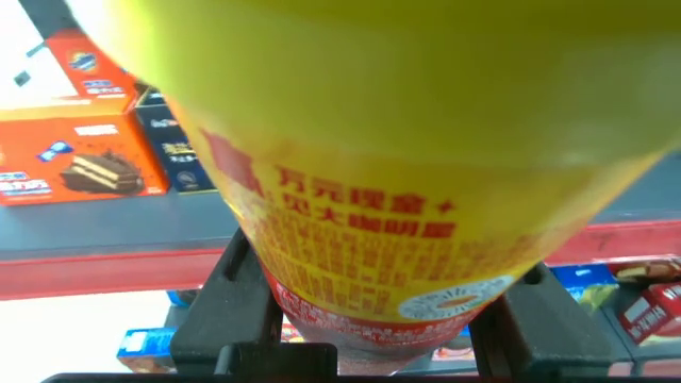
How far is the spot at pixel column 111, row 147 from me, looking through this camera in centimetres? 31.8
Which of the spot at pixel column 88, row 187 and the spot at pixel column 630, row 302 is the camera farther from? spot at pixel column 630, row 302
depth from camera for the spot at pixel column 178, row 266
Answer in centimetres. 31.8
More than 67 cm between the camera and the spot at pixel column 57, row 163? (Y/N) N
